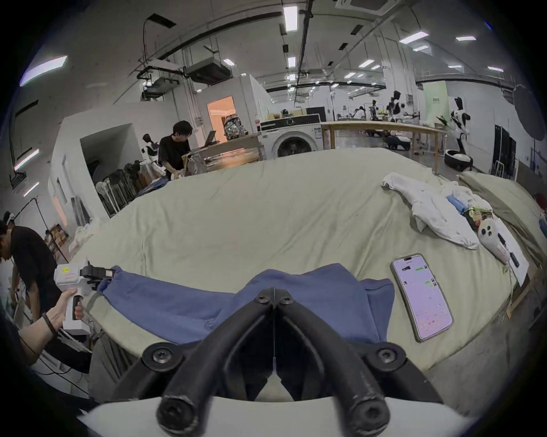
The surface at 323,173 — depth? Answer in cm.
64.6 centimeters
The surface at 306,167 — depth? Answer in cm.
74.5 centimeters
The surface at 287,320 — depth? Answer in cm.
7.6 centimeters
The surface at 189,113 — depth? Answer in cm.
474.3 centimeters
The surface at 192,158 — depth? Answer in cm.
170.9 centimeters
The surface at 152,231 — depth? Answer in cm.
50.1 centimeters
